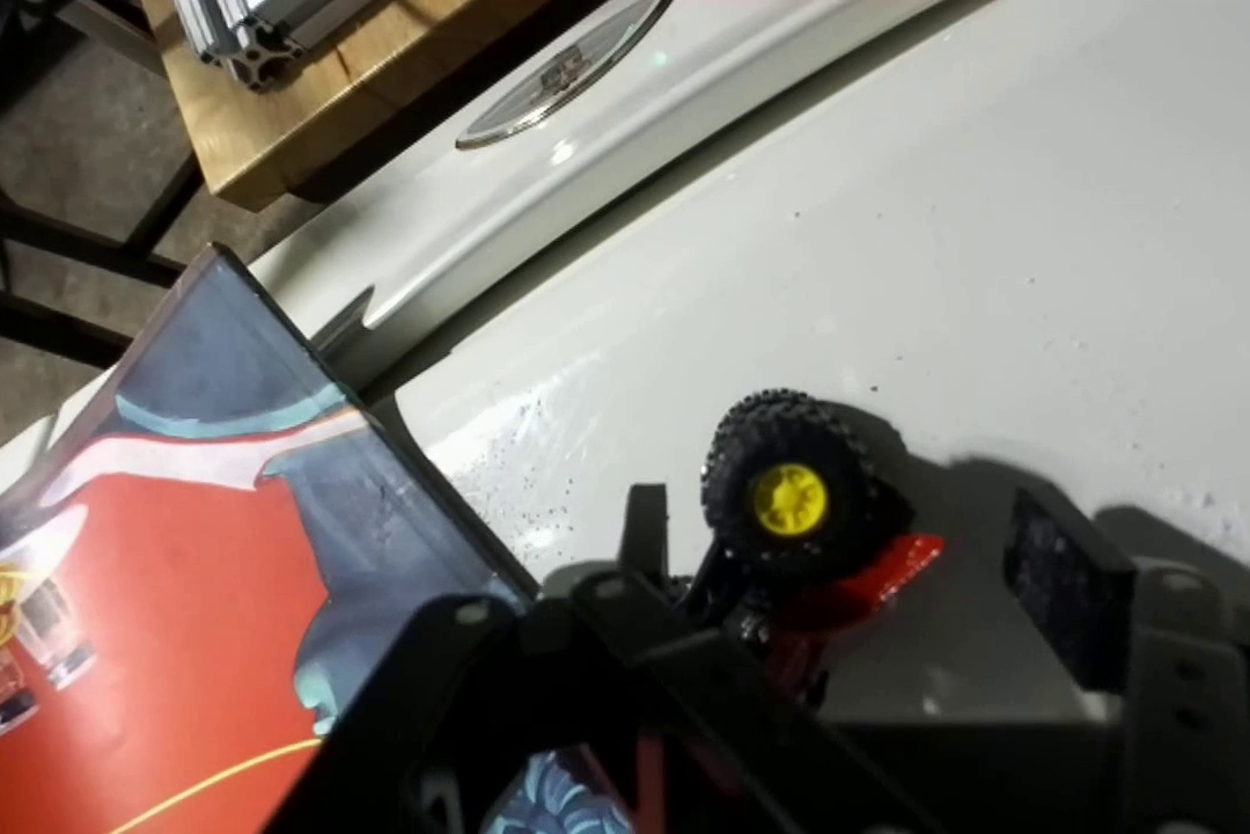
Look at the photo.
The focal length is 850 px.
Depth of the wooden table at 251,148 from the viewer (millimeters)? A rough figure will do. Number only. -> 438
